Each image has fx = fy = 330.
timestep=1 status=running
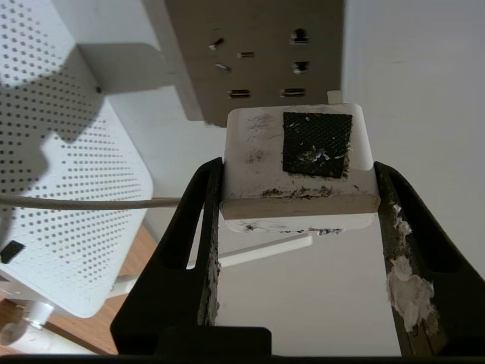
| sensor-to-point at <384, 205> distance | 4.2 inches |
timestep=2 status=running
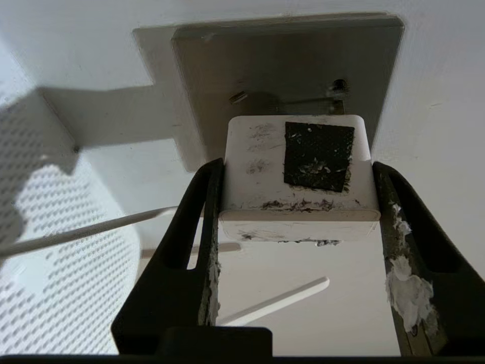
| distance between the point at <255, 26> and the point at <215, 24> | 0.7 inches |
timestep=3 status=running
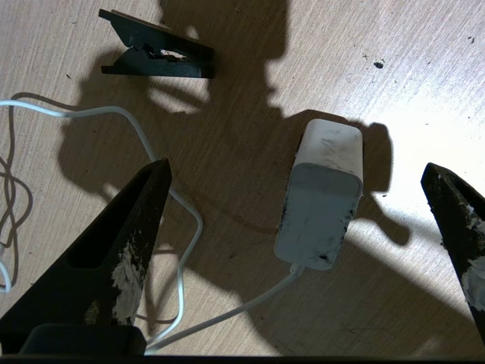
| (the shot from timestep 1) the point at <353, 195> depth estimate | 4.3 inches |
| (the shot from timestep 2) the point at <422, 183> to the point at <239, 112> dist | 5.5 inches |
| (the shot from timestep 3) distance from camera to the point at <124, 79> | 8.8 inches |
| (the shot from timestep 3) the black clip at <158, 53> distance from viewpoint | 7.9 inches |
